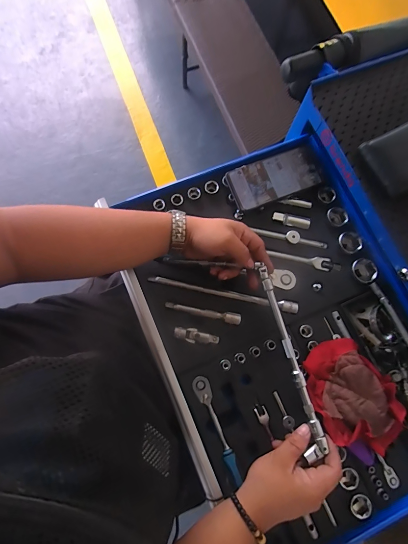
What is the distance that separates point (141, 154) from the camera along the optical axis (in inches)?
57.91

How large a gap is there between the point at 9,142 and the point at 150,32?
0.976m

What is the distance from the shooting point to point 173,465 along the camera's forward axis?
0.902 feet

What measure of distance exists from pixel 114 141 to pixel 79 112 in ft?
0.904

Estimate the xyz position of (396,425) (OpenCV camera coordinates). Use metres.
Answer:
(0.284, 0.226, 0.423)

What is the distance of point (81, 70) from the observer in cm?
162.0

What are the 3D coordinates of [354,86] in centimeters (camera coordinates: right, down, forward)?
(24.2, -29.8, 47.5)

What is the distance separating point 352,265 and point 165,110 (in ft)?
4.665

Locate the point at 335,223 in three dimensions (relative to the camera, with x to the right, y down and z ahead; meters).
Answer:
(0.227, -0.083, 0.504)

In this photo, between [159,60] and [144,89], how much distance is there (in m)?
0.157

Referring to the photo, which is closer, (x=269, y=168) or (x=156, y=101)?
(x=269, y=168)

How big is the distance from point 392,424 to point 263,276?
28.9 centimetres

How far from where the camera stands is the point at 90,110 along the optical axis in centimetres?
158.0

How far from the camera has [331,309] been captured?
0.473 m

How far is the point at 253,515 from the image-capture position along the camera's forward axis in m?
0.331

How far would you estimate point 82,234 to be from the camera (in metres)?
0.365

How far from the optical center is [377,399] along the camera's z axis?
429 mm

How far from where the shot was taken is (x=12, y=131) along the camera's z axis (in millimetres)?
1544

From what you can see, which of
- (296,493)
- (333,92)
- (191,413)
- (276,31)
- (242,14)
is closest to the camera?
(296,493)

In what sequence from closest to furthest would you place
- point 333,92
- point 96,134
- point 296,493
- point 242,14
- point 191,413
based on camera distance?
point 296,493 < point 191,413 < point 333,92 < point 242,14 < point 96,134

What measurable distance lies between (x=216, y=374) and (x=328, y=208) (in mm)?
339

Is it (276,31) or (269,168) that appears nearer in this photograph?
(269,168)

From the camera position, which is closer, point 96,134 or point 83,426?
point 83,426
